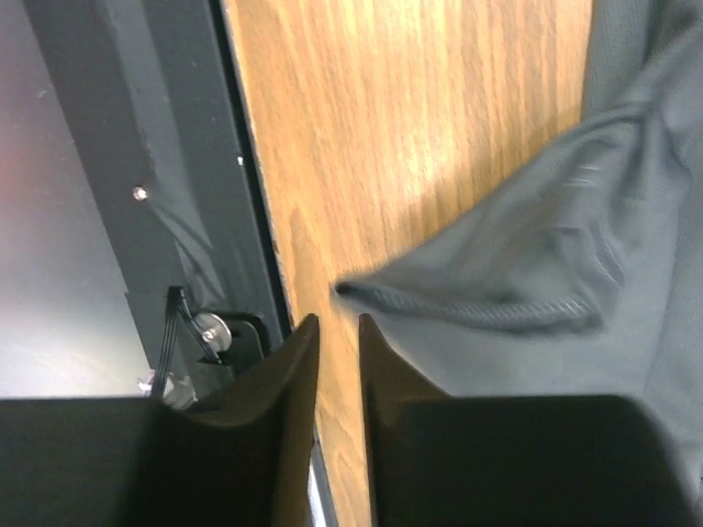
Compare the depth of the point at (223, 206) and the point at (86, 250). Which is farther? point at (86, 250)
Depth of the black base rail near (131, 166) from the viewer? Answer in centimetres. 26.1
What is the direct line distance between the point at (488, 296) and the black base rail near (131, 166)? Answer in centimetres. 22.2
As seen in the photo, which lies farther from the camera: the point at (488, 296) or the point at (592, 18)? point at (488, 296)
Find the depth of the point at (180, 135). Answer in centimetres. 24.0
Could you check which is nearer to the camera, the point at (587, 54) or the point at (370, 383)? point at (370, 383)
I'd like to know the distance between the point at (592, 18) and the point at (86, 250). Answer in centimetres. 33.0
